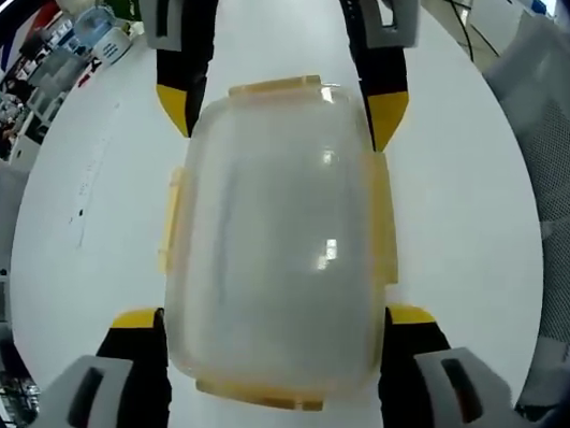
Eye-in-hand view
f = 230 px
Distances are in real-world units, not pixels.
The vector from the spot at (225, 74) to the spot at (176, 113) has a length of 17 centimetres.
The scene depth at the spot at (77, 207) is 24 centimetres.
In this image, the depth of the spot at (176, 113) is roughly 12 centimetres.
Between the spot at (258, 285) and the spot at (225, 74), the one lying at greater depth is the spot at (225, 74).
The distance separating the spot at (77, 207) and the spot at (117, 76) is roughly 34 centimetres.
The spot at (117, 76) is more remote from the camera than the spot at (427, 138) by 18 centimetres.
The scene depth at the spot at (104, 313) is 18 centimetres.
